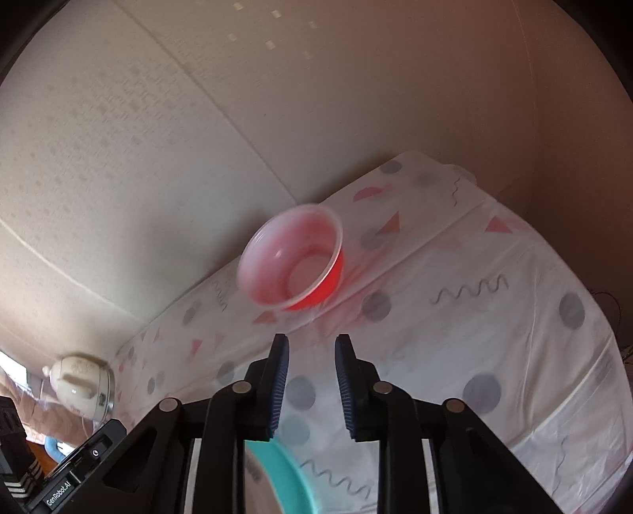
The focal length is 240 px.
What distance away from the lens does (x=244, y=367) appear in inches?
9.55

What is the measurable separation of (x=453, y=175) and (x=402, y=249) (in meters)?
0.119

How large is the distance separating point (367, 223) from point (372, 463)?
0.763 feet

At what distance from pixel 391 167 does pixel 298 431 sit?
0.322 metres

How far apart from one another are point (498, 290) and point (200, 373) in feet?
1.104

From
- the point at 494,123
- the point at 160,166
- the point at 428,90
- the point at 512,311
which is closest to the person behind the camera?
the point at 512,311

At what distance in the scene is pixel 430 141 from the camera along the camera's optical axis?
0.348 m

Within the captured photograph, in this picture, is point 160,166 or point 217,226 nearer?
point 160,166

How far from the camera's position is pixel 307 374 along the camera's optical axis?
0.674ft

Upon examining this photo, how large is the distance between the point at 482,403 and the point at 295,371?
6.41 inches

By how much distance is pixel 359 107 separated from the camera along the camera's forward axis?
0.282 m

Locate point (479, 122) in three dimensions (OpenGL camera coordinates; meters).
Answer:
(0.346, 0.317, -0.336)

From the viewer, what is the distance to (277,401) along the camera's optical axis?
0.271 ft

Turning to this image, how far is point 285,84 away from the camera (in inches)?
9.23

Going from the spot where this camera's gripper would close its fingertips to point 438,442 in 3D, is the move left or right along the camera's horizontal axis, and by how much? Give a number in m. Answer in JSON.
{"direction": "right", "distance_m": 0.039}

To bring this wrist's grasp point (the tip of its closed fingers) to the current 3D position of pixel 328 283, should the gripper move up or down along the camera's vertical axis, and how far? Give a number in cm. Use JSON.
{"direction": "up", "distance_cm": 3.0}

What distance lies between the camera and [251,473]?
6.70 inches

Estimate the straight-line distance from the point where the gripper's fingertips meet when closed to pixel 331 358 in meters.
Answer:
0.083

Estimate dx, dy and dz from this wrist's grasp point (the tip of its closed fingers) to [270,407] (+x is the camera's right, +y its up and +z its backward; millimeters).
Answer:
(-15, -8, 56)

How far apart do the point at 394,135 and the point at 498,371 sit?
0.355 meters

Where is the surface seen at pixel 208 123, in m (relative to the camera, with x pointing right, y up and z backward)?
(-0.128, 0.190, -0.241)

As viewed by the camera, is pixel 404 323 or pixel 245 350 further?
pixel 245 350

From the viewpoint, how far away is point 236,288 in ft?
1.039

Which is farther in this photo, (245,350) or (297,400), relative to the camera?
(245,350)

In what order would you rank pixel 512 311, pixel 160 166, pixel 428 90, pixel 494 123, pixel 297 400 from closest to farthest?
pixel 512 311 → pixel 297 400 → pixel 160 166 → pixel 428 90 → pixel 494 123

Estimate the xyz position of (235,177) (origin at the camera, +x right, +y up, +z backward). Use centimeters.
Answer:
(-10.5, 13.7, -30.6)

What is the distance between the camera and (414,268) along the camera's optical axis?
20.3cm
